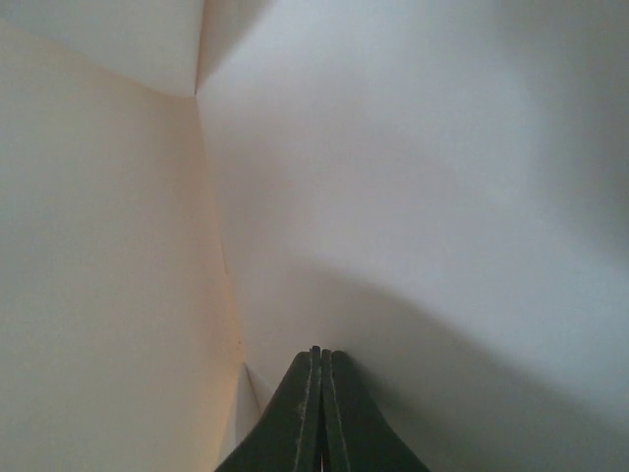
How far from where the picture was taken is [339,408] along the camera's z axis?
6.5cm

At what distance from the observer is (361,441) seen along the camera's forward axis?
0.180ft

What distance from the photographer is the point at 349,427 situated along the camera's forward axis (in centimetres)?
5.8
